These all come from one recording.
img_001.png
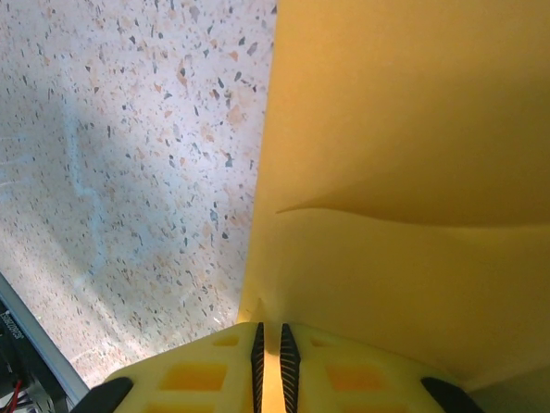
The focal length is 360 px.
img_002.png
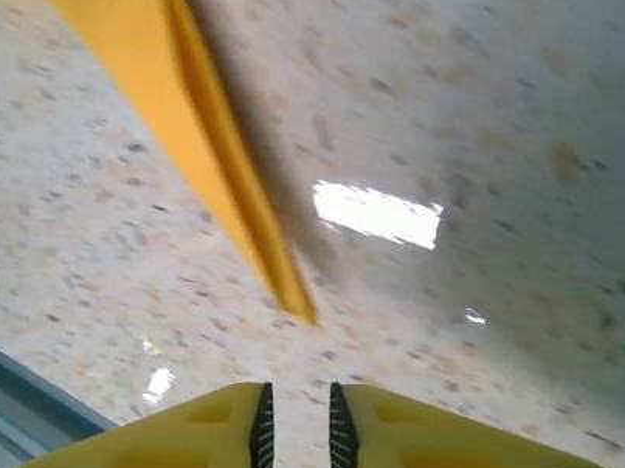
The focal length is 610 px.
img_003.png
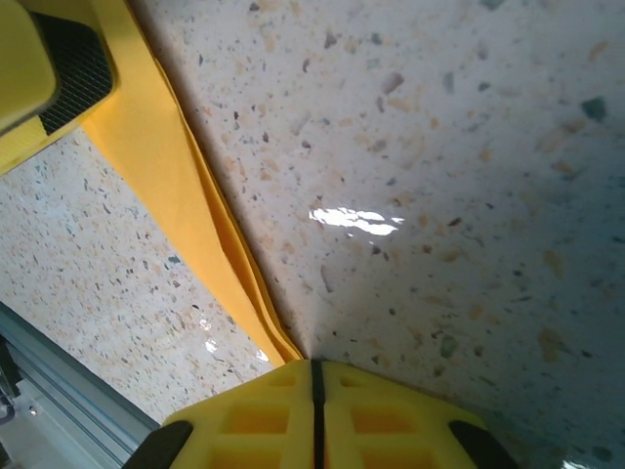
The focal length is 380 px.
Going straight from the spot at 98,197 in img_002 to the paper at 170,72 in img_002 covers five centimetres.
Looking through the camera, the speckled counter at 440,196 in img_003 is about six centimetres away.
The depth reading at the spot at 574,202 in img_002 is nine centimetres.
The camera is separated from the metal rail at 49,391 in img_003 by twenty-nine centimetres.
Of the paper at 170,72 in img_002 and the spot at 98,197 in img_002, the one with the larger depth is the spot at 98,197 in img_002.
